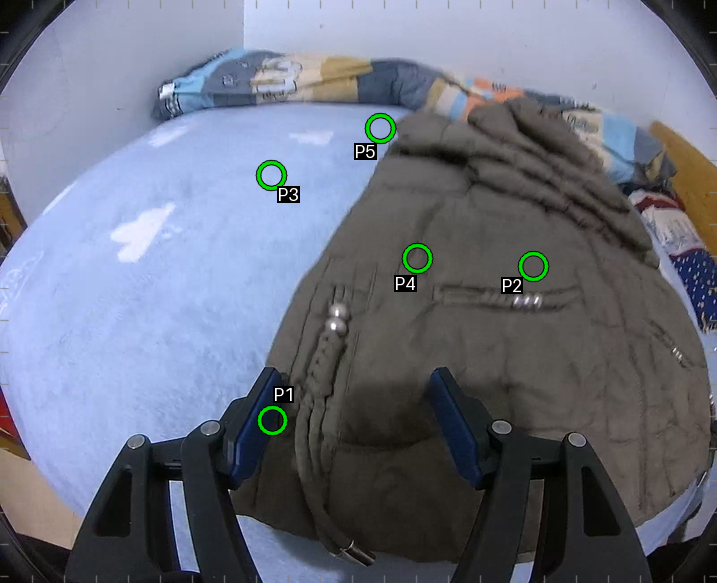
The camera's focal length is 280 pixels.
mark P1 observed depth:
9 centimetres.
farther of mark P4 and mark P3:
Mark P3.
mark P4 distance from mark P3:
22 centimetres.
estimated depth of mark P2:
19 centimetres.
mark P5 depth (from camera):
45 centimetres.
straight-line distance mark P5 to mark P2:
40 centimetres.
